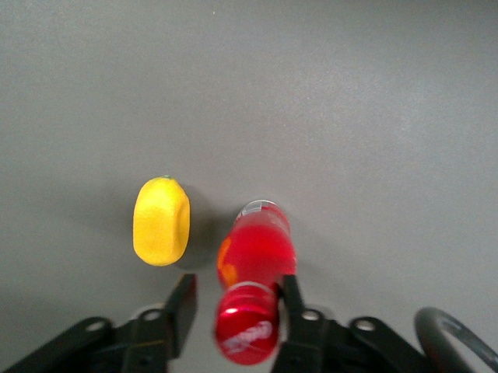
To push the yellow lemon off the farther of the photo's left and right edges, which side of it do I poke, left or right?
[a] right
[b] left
[b]

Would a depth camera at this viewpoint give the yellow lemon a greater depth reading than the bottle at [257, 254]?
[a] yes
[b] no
[a]

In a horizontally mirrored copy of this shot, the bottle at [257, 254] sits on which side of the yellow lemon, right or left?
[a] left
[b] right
[a]

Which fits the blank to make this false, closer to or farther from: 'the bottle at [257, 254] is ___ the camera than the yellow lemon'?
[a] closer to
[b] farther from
[b]

